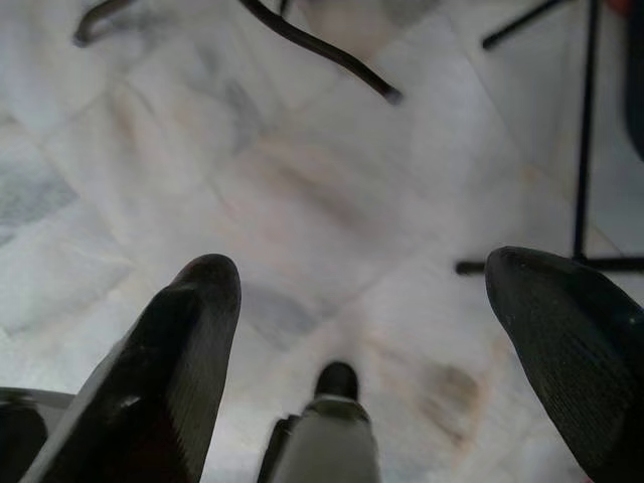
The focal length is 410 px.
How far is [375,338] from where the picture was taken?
2.148ft

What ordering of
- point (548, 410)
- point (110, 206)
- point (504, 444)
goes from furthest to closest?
point (110, 206) > point (504, 444) > point (548, 410)

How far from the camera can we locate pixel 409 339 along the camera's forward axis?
652 millimetres

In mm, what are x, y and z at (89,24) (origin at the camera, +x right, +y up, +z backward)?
(-440, 407, -764)

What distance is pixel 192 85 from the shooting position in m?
0.77

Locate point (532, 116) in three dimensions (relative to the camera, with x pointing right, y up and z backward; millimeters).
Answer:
(390, 228, -747)

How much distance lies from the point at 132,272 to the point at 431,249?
509 mm

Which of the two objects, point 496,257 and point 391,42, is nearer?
point 496,257

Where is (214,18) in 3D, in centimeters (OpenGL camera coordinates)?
(-21.3, 43.9, -80.3)

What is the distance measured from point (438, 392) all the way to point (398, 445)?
0.10m

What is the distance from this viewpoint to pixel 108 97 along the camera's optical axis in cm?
79.2

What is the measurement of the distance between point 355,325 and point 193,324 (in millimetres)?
610

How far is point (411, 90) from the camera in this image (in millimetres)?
739

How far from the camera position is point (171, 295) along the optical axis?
0.08 m

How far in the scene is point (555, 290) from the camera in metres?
0.07

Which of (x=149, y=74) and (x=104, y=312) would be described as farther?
(x=149, y=74)

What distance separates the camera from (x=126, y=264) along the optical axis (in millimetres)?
702

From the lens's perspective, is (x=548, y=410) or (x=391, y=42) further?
(x=391, y=42)

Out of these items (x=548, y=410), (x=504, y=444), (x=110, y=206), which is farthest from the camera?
(x=110, y=206)

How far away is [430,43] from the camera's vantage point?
0.76m

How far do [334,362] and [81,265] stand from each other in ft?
1.54

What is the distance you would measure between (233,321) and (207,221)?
0.64 metres

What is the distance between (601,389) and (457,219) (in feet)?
2.12
